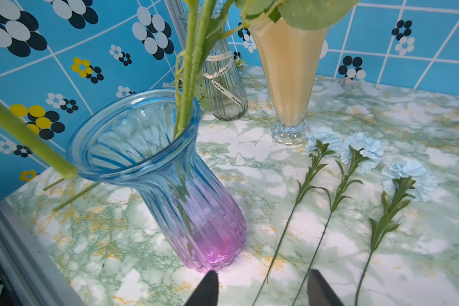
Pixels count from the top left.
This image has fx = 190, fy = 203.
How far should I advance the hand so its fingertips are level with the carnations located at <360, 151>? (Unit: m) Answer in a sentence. Looking down the gripper's axis, the fingertips are behind the carnations located at <360, 151> by 0.259 meters.
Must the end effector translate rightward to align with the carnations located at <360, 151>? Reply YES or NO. YES
